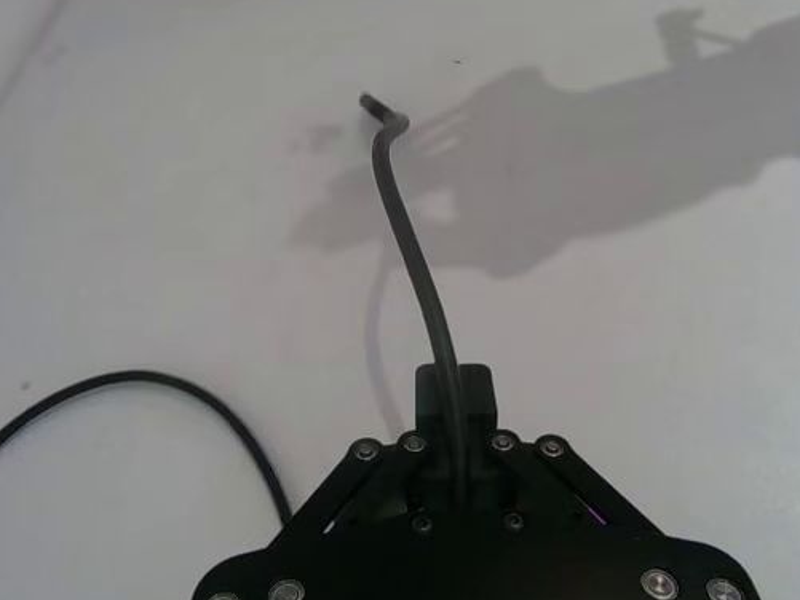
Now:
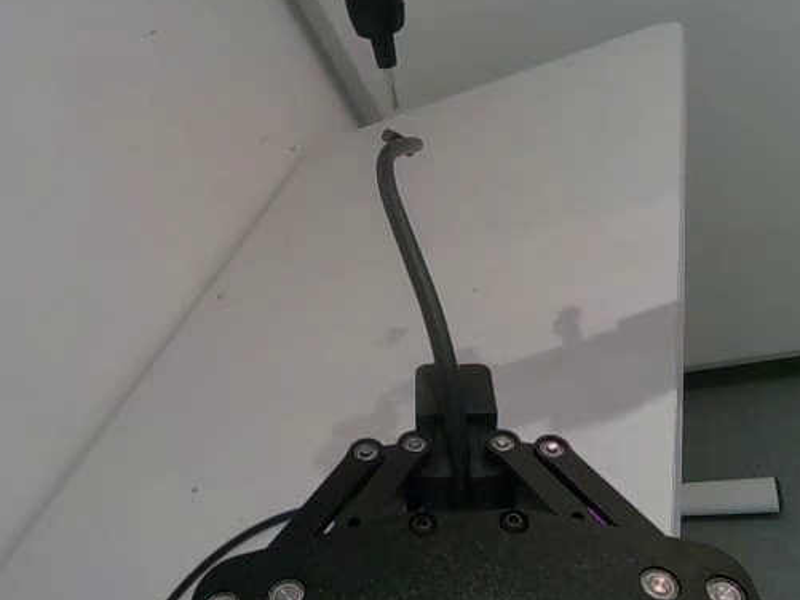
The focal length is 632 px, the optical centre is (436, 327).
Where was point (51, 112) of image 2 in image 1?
out of view
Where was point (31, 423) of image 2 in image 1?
out of view
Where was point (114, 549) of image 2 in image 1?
out of view
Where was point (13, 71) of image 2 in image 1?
out of view
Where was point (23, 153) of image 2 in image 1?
out of view
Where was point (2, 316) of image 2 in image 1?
out of view
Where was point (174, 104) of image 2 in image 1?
out of view
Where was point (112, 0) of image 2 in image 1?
out of view
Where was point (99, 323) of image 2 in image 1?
out of view
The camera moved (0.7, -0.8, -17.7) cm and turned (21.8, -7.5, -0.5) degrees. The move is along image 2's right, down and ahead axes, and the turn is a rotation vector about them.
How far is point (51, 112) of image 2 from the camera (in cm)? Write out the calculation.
Same point in image 1: out of view, so can't triangulate
Depth by eye ≈ 62.7 cm
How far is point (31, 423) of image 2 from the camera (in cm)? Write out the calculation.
Same point in image 1: out of view, so can't triangulate
Depth by eye ≈ 57.6 cm
